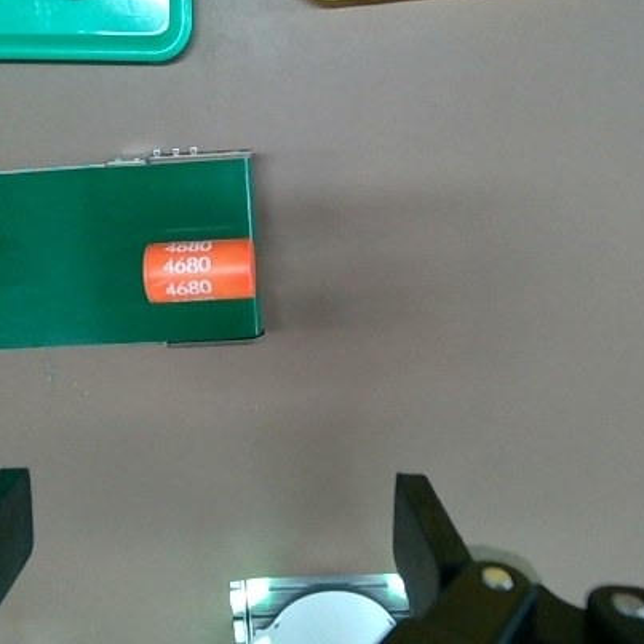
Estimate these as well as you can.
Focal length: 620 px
What translation of the gripper, in its own frame, lands the fingertips on the green tray at (61, 235)?

5.7 inches left, 1.7 inches up and 13.5 inches forward in the gripper frame.

